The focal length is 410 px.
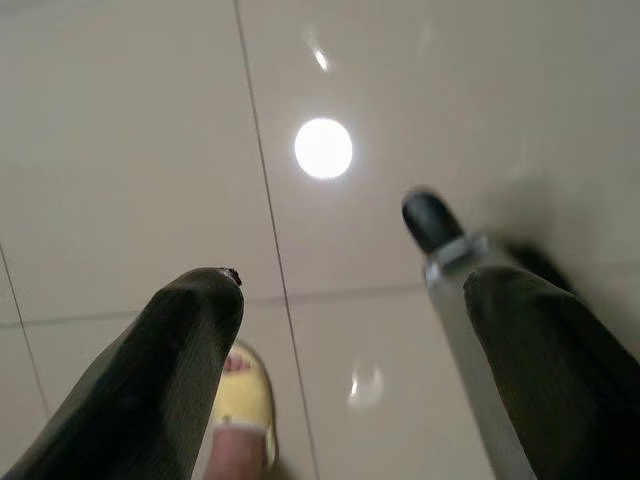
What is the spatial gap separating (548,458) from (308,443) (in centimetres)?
75.9

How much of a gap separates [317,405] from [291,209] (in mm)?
351

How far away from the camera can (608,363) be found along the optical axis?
0.061 m

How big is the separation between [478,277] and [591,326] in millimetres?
32

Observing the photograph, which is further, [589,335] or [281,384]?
[281,384]

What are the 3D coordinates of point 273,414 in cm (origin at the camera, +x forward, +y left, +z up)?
(75.0, 9.6, -32.1)

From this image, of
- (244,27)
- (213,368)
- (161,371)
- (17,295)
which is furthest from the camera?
(17,295)

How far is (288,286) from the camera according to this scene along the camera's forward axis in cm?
69.6

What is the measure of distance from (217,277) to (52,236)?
3.167 feet

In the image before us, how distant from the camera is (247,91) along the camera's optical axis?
0.664 metres

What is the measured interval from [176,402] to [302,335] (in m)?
0.655

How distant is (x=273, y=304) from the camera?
0.708 m

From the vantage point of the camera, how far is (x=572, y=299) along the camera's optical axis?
7.4 centimetres

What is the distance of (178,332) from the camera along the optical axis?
0.225 feet

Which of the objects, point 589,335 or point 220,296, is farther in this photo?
point 220,296

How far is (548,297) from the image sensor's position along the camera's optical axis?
0.244 feet

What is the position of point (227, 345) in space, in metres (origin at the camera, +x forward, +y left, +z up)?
(0.093, 0.022, -0.024)

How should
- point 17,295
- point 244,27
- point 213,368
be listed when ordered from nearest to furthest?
point 213,368 < point 244,27 < point 17,295

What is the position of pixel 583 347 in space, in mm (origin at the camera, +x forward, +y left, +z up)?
(63, -40, -17)

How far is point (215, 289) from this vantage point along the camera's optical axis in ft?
0.275

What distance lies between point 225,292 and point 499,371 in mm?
61

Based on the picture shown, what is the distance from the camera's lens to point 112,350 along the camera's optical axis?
6.5 centimetres
